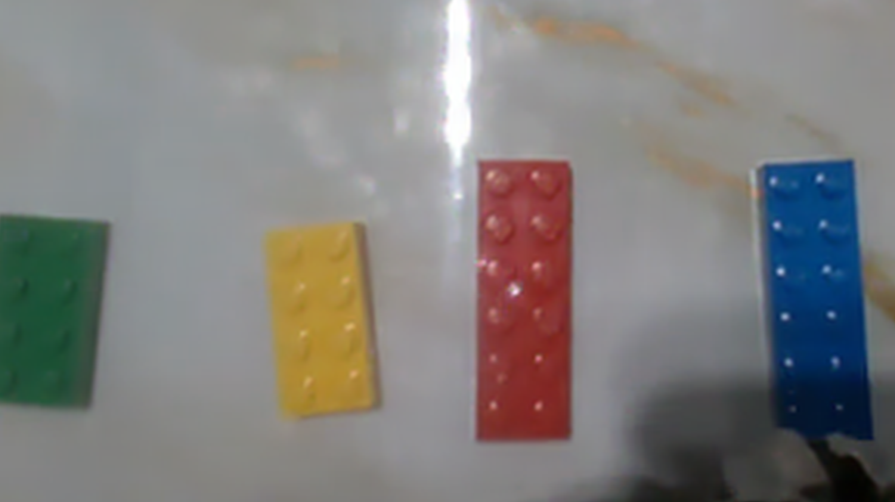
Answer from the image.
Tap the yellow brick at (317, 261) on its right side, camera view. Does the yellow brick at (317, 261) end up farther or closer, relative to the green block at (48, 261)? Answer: Closer.
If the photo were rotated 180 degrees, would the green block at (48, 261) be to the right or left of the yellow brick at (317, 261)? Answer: Right.
